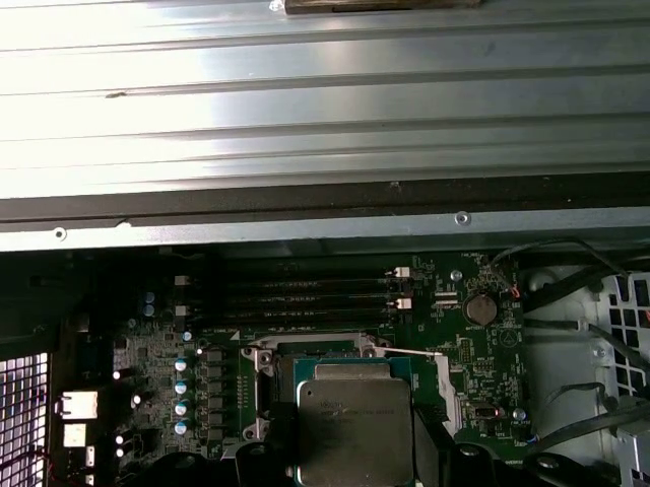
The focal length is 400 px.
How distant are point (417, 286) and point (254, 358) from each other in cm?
12.3

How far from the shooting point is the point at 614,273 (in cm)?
27.2

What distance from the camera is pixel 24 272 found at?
0.193 m

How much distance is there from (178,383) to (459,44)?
33.4cm

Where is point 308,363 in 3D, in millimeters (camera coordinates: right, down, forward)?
(-7, 44, 154)

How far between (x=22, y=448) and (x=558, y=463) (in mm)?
267

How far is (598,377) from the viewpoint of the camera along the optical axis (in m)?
0.281

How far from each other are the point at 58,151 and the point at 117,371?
0.617 feet

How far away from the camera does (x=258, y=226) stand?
0.444ft

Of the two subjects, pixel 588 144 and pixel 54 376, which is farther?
pixel 588 144

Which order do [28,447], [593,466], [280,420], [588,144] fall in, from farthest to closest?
[588,144]
[593,466]
[28,447]
[280,420]

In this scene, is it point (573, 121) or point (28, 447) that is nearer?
point (28, 447)

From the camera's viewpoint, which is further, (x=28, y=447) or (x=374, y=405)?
(x=28, y=447)

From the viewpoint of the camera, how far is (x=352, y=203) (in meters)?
0.134

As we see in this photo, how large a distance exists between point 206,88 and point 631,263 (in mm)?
335

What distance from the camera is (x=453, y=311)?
0.907 feet

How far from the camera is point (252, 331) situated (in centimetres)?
27.8

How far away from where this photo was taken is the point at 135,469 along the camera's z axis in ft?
0.874

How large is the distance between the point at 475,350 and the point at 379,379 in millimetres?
155

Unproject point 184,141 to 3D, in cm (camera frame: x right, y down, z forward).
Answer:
(-11.2, -8.6, 31.9)

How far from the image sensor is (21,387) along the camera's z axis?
22.4cm

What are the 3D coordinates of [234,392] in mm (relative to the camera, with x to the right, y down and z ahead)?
(-62, 98, 274)

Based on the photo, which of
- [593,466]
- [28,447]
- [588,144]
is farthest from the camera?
[588,144]
